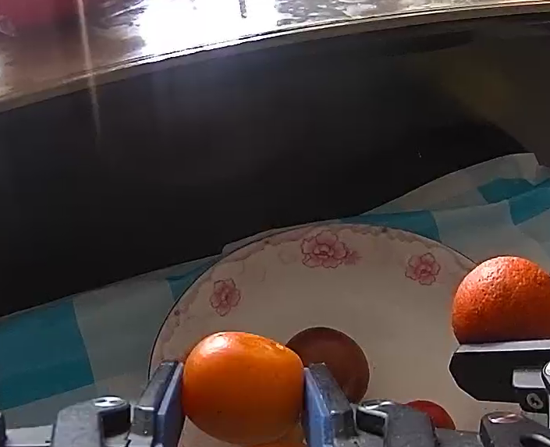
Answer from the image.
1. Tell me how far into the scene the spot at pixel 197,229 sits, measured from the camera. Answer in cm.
32.7 centimeters
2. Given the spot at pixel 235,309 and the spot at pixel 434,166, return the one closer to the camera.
the spot at pixel 235,309
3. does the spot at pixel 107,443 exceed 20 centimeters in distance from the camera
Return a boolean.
false
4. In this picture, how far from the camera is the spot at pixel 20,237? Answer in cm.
28.4 centimeters
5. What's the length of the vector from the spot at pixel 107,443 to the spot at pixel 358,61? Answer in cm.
25.1 centimeters
